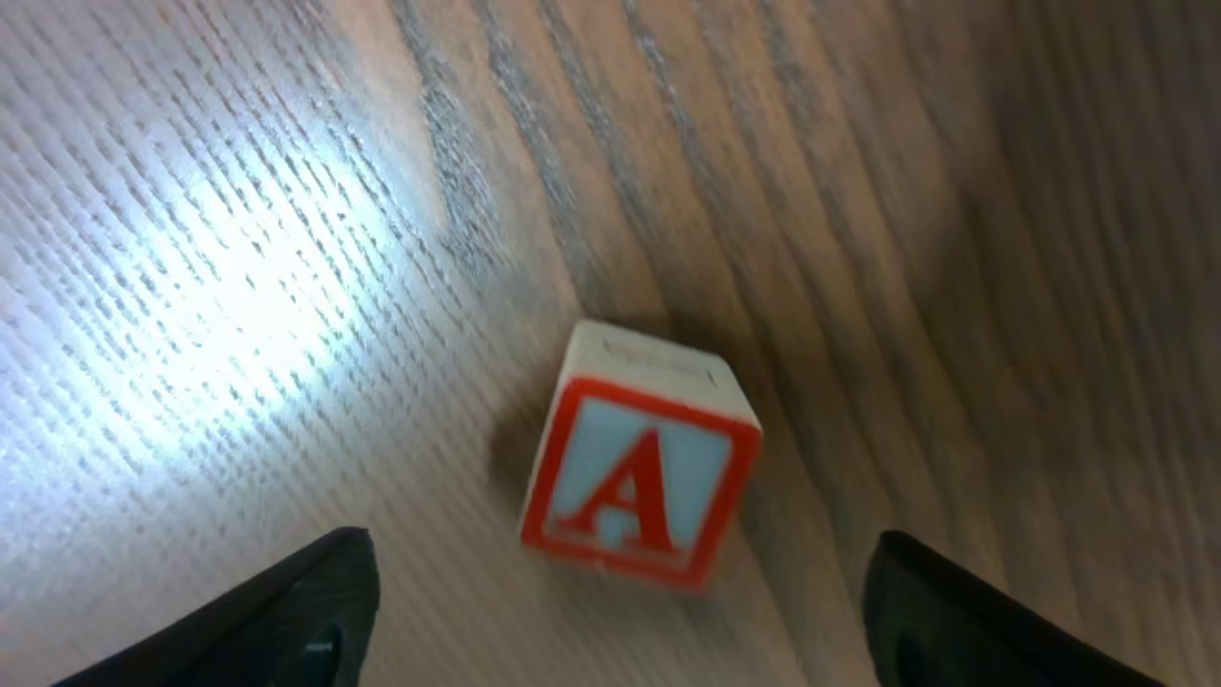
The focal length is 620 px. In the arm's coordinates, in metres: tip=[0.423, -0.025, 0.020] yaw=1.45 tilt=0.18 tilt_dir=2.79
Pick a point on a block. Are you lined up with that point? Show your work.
Block: pixel (651, 436)
Spot straight below the gripper: (609, 563)
Offset right in the picture ≈ 0.006 m
Offset up in the picture ≈ 0.021 m
Picture right, in the arm's axes = (cos(yaw), sin(yaw)) = (cos(1.45), sin(1.45)) = (0.121, 0.993)
Picture up, in the arm's axes = (-sin(yaw), cos(yaw)) = (-0.993, 0.121)
Move = offset right × picture right + offset up × picture up = 0.006 × (0.121, 0.993) + 0.021 × (-0.993, 0.121) = (-0.020, 0.008) m
New position = tip + move = (0.423, -0.025) + (-0.020, 0.008) = (0.403, -0.017) m
Distance to move = √((-0.020)² + 0.008²) = 0.022 m
Lined up (within 0.02 m)? 0.022 ≥ 0.02, so no
